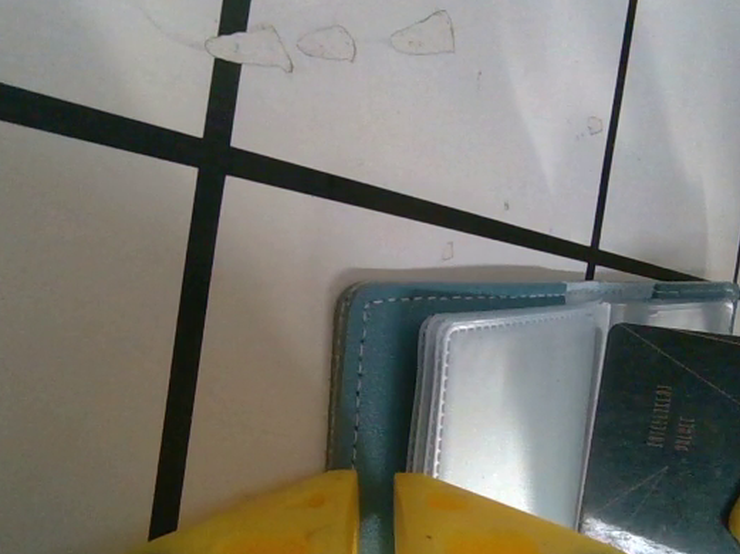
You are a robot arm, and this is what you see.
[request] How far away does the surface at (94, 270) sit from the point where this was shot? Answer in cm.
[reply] 7 centimetres
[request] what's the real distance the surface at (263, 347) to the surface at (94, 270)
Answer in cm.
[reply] 3 centimetres
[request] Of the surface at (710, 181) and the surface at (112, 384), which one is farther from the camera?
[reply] the surface at (710, 181)
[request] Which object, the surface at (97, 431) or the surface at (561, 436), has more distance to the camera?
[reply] the surface at (561, 436)
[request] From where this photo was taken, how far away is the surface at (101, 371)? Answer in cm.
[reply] 7 centimetres
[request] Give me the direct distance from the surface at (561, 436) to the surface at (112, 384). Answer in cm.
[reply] 10 centimetres
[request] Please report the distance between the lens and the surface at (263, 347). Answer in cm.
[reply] 8 centimetres
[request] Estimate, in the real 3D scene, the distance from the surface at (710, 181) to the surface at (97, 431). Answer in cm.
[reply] 19 centimetres
